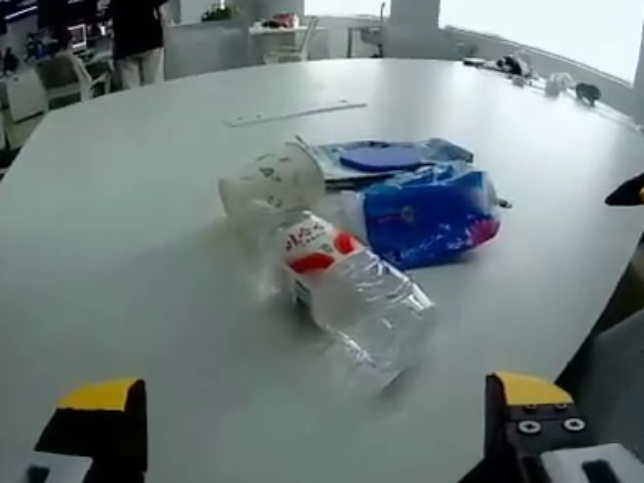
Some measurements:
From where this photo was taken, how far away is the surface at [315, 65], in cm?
109.4cm

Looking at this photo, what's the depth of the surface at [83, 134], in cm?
58.2cm

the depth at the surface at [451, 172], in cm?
34.4cm

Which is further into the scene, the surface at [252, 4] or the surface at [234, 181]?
the surface at [252, 4]

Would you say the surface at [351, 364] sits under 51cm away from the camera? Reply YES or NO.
YES

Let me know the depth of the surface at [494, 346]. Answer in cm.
22.5cm

